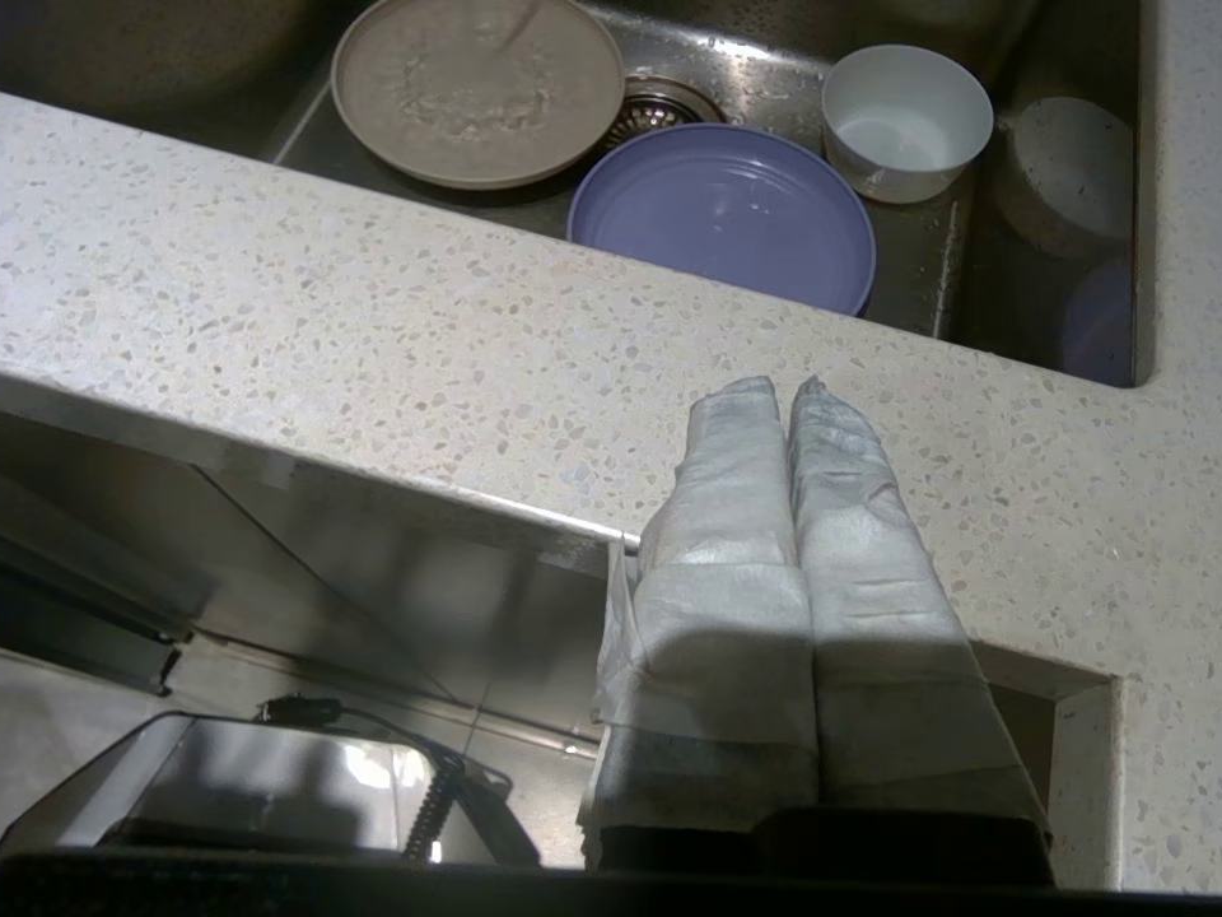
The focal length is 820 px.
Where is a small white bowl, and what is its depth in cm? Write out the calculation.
Position in the image: (909, 120)
Opposite edges: (824, 124), (993, 124)
Size in pixels = 993 - 824 = 169 px
Actual size: about 11.3 cm
Depth = focal length * actual size / size in pixels = 820 * 11.3 / 169 = 54.8 cm
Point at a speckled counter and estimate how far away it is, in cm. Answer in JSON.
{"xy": [265, 319], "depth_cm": 25.3}
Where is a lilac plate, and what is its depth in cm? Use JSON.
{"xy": [723, 213], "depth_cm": 54.9}
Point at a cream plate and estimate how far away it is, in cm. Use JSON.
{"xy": [476, 88], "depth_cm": 57.1}
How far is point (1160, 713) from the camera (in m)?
0.23
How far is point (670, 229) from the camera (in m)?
0.54
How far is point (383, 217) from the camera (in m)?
0.27
